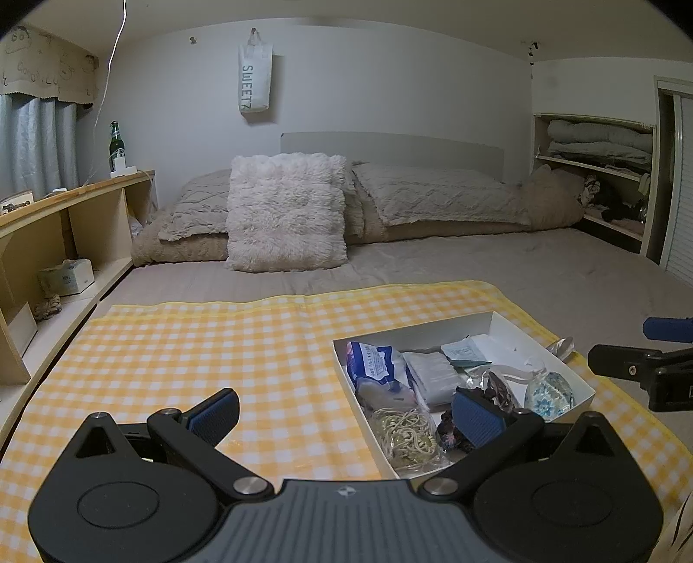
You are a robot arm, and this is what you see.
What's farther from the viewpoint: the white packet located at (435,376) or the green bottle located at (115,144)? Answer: The green bottle is more distant.
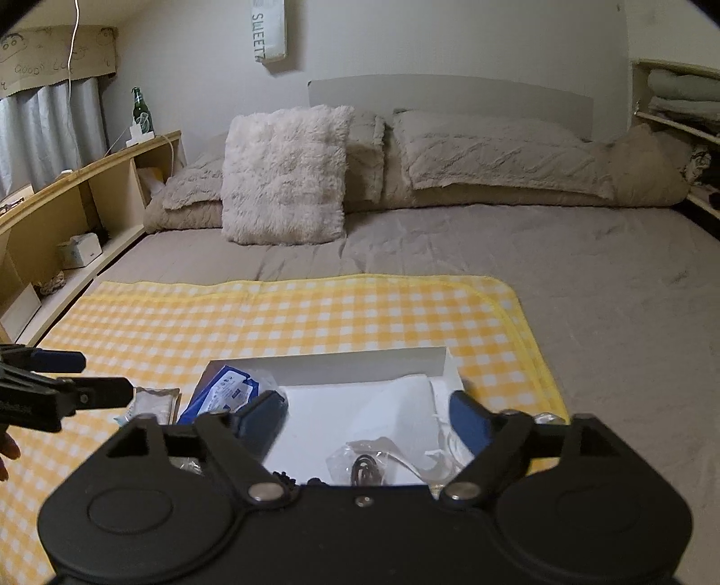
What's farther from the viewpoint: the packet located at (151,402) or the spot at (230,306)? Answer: The spot at (230,306) is more distant.
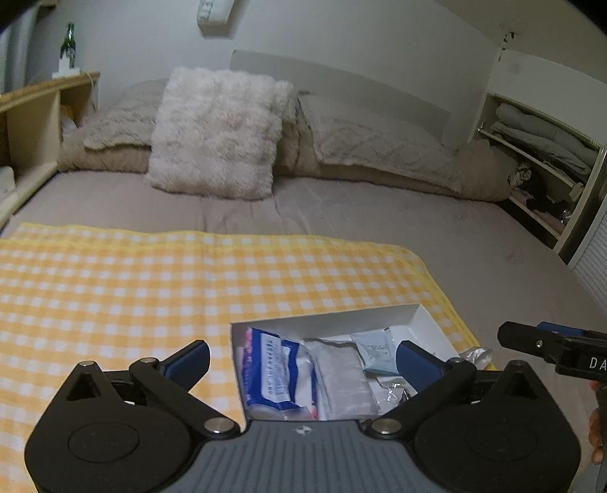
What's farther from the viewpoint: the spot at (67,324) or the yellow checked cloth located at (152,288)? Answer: The yellow checked cloth located at (152,288) is more distant.
